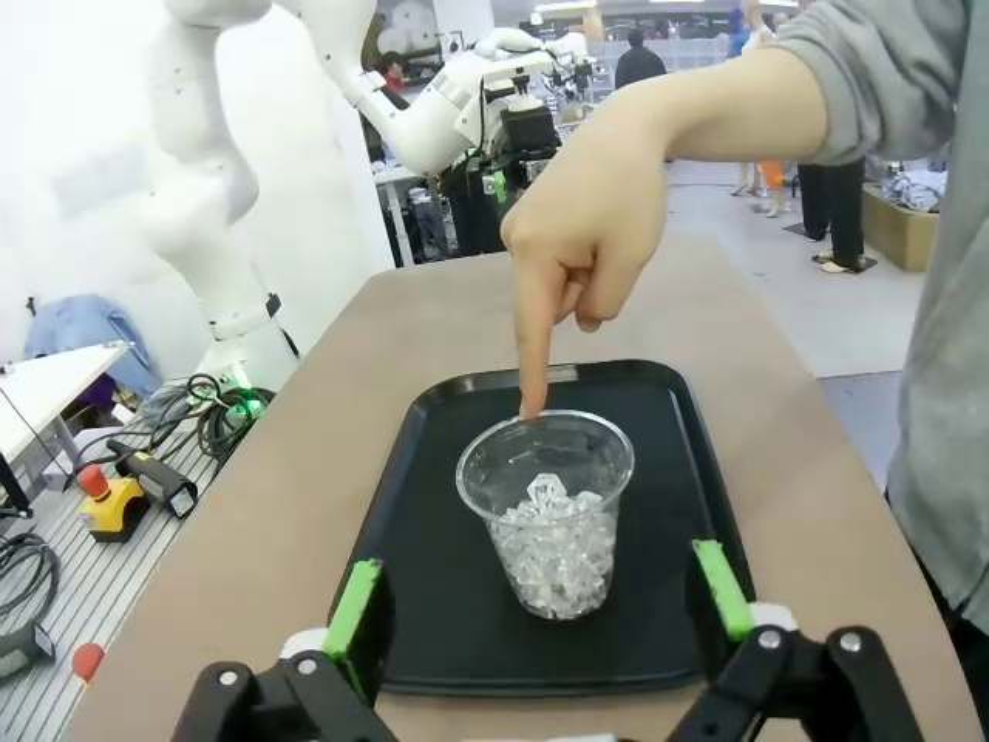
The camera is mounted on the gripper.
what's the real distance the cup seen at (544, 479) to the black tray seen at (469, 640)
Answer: approximately 0.110 meters
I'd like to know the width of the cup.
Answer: approximately 0.083 meters
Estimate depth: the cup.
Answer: approximately 0.330 meters
